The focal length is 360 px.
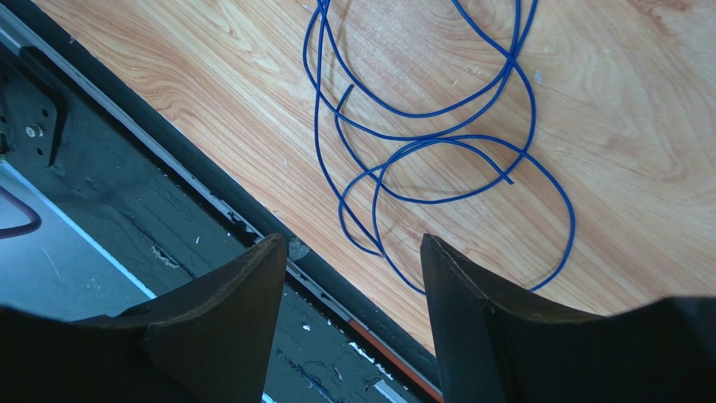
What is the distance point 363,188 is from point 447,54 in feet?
0.274

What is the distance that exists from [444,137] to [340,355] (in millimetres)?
178

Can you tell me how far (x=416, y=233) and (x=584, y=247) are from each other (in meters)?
0.084

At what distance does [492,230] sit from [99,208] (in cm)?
30.5

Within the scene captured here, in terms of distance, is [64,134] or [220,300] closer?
[220,300]

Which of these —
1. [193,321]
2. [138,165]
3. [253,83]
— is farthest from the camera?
[138,165]

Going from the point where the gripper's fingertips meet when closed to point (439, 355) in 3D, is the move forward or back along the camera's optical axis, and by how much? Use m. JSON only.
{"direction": "back", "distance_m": 0.034}

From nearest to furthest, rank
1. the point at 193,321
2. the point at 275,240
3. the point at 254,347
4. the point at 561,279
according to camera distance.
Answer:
the point at 193,321
the point at 254,347
the point at 275,240
the point at 561,279

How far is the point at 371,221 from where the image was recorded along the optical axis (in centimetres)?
21.6

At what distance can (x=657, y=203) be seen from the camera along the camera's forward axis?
158mm

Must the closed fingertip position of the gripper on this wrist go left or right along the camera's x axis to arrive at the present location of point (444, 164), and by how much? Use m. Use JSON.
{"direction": "right", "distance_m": 0.048}

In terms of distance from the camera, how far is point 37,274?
1.239 ft

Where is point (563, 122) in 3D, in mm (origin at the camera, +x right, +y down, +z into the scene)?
(94, -34, 159)

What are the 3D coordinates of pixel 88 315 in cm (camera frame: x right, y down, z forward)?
(-27.8, 12.1, 37.4)

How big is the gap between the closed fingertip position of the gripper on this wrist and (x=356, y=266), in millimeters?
87

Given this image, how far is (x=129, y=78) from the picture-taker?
24.2 cm

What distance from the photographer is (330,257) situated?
0.237 m

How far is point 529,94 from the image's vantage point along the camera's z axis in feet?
0.514

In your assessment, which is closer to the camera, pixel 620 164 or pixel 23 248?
pixel 620 164

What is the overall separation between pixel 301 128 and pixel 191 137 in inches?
3.35

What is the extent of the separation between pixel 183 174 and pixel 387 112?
0.537 ft

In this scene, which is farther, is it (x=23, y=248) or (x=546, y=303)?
(x=23, y=248)

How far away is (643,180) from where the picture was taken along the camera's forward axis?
0.157m

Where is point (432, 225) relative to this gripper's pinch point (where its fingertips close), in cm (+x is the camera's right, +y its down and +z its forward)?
(4.5, -0.3, 5.3)

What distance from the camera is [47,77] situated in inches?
10.45

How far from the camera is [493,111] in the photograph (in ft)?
0.551

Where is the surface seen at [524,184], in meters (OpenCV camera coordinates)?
(0.084, -0.008, 0.175)
